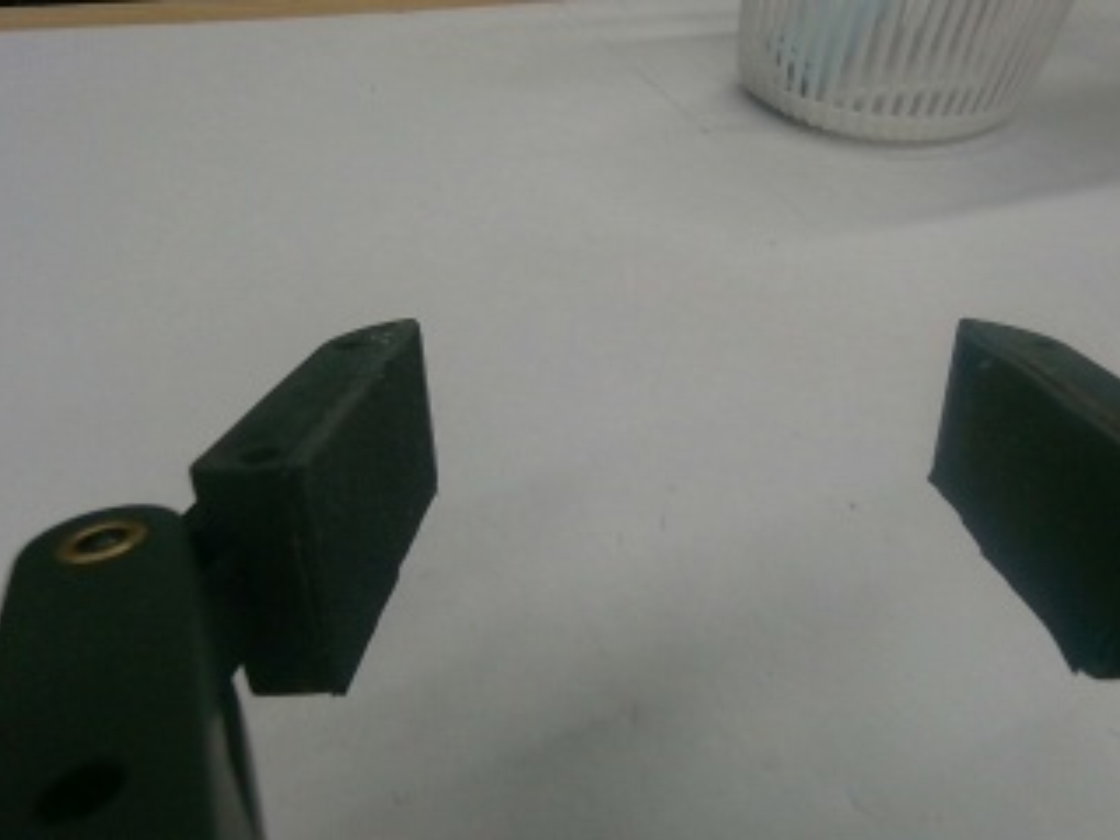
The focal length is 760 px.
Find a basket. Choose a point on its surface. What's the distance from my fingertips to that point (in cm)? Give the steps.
Where the fingertips would meet: at (684, 387), depth: about 10.8 cm
Basket: at (897, 71), depth: about 27.1 cm
Ahead = object depth - fingertip depth = 27.1 - 10.8 = 16.3 cm
Right of the fingertips: about 8.3 cm
Down from the fingertips: about -12.0 cm
Total distance = sqrt(ahead^2 + right^2 + down^2) = sqrt(16.3^2 + 8.3^2 + (-12.0)^2) = 21.9 cm
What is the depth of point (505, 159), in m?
0.257
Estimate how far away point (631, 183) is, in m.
0.254
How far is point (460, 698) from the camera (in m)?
0.128
